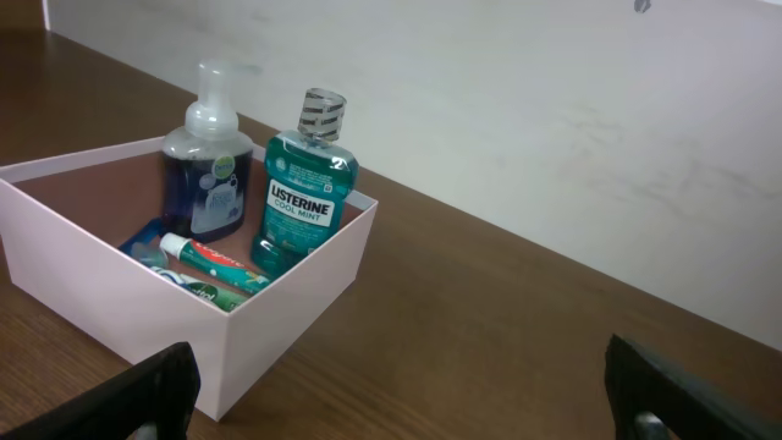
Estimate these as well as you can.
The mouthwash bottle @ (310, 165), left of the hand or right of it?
left
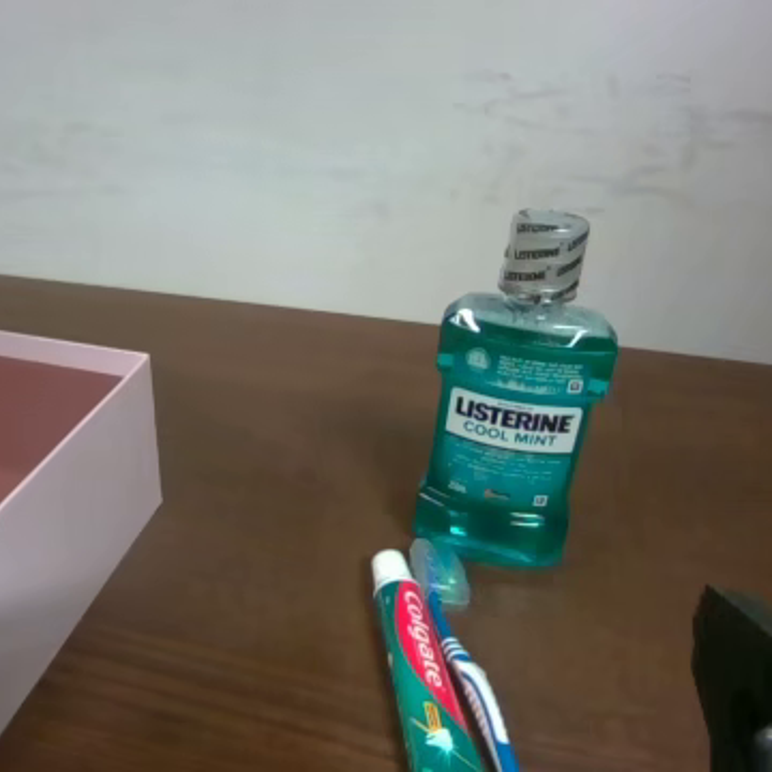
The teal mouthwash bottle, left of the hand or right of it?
right
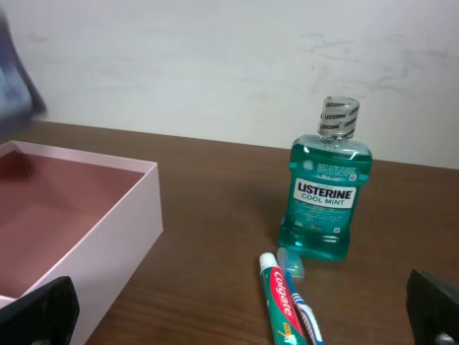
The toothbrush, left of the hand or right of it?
right
